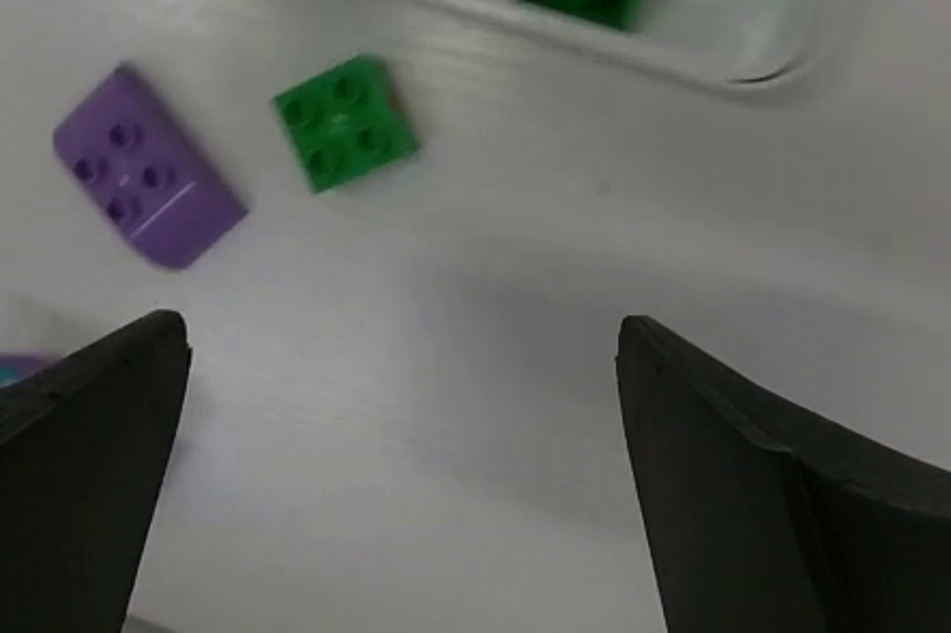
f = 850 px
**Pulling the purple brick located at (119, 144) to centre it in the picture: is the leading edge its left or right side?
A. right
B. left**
A

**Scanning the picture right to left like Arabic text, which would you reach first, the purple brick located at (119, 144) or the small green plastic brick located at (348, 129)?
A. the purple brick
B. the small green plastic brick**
B

